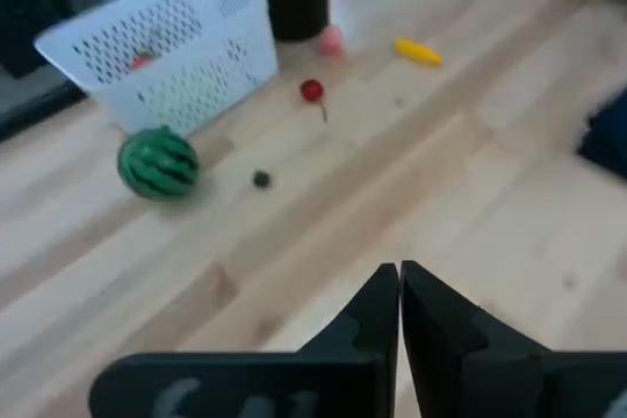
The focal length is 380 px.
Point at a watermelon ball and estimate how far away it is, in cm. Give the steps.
Location: (157, 158)
Opposite edges: (158, 129), (158, 200)
Size in pixels = 200 − 129 = 71 px
Real size ≈ 5.8 cm
Distance = focal length × real size ÷ size in pixels = 380 × 5.8 ÷ 71 = 31.0 cm
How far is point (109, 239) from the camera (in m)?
0.322
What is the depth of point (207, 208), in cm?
33.2
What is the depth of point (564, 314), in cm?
25.0
